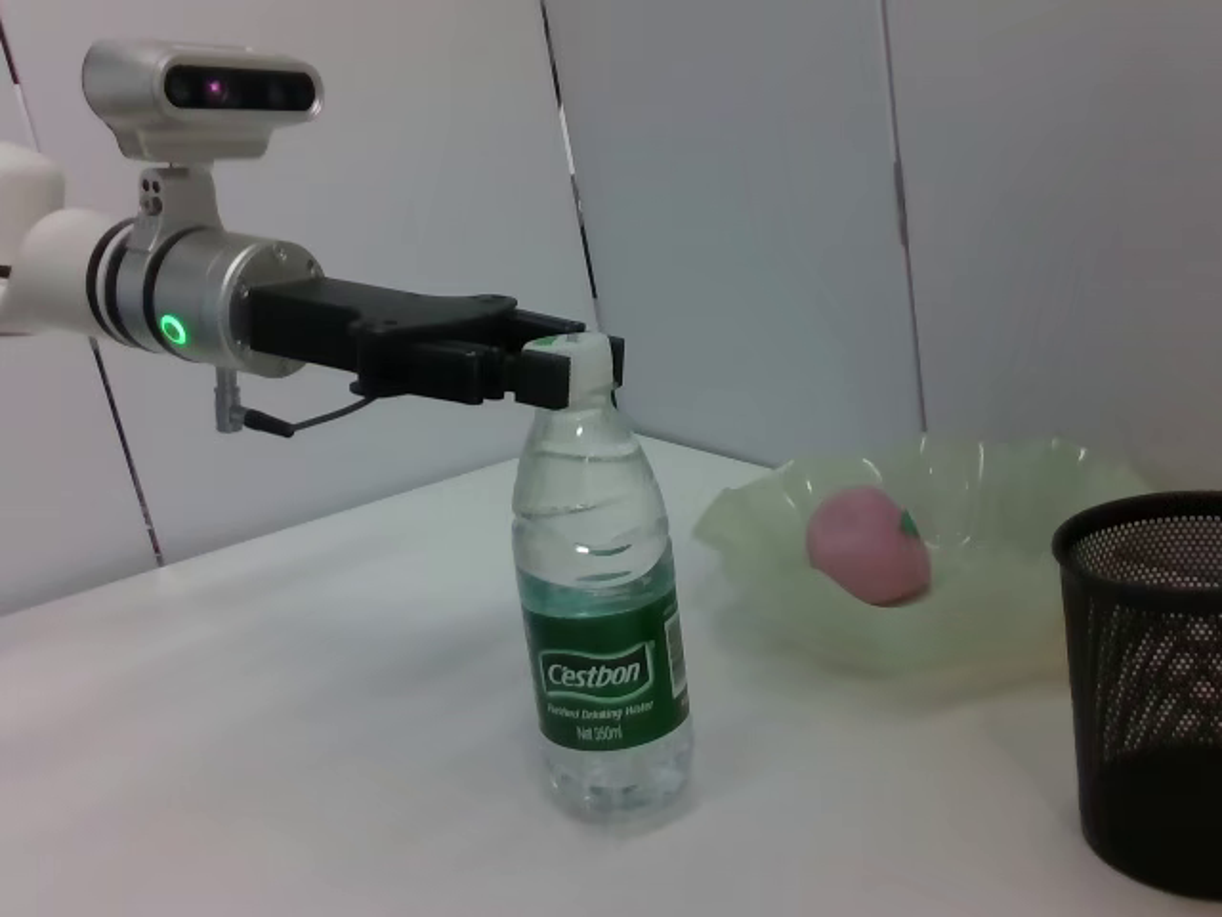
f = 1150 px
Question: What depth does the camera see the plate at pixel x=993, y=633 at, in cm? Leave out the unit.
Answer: 53.0

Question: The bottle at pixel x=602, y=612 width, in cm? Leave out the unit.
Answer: 5.8

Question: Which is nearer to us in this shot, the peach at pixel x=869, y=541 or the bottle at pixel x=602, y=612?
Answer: bottle

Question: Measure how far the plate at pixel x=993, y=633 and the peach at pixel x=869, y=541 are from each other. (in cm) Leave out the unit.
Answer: 7.7

